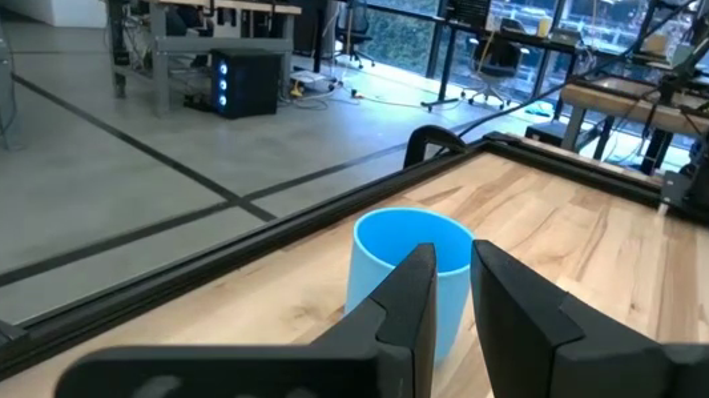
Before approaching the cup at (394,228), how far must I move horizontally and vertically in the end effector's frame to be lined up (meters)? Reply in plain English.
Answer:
Shift 0.024 m left and 0.086 m down.
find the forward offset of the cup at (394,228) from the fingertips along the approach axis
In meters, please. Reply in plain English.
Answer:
0.199 m along the approach axis.
